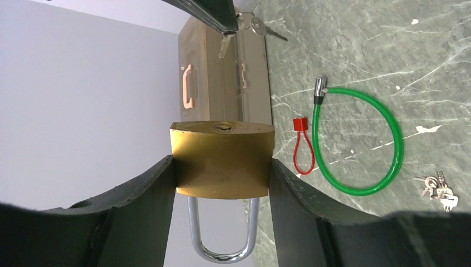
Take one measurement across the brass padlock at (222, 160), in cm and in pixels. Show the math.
Physical size ~ 5.4 cm
Opposite edges: (175, 160), (271, 160)
Apparent size = 271 - 175 = 96 px
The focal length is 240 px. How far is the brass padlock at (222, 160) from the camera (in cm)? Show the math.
Depth = focal length * physical size / apparent size = 240 * 5.4 / 96 = 13.5 cm
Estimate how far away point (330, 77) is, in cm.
52.8
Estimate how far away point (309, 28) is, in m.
0.578
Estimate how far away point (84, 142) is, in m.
0.662
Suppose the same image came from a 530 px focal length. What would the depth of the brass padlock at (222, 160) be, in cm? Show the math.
Depth = focal length * physical size / apparent size = 530 * 5.4 / 96 = 29.8 cm
